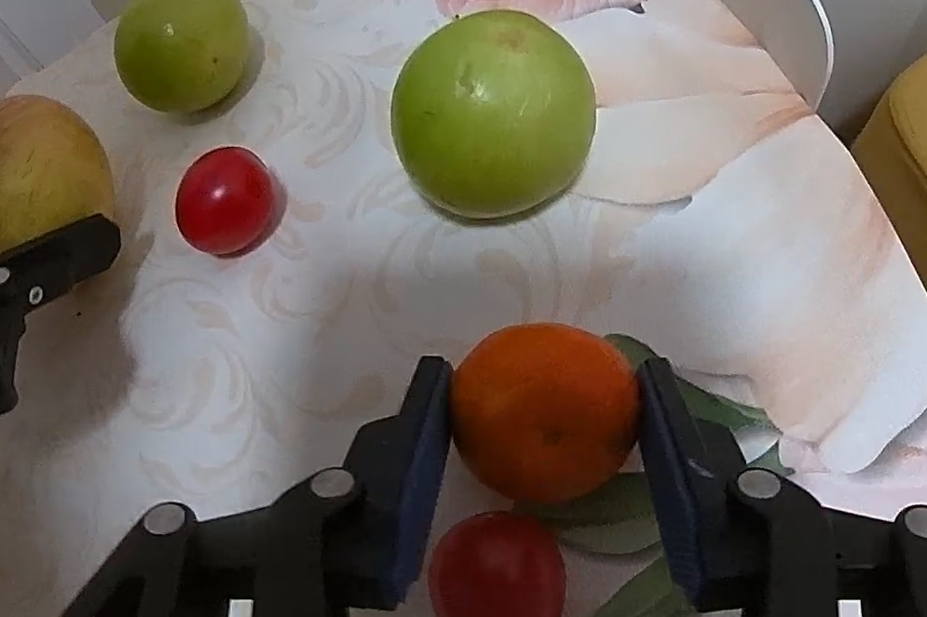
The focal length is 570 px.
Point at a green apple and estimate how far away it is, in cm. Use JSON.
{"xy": [493, 101], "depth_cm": 12.1}
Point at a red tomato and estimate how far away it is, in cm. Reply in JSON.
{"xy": [498, 568], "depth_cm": 9.3}
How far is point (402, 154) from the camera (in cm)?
13.9
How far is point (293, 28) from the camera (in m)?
0.203
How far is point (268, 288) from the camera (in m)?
0.151
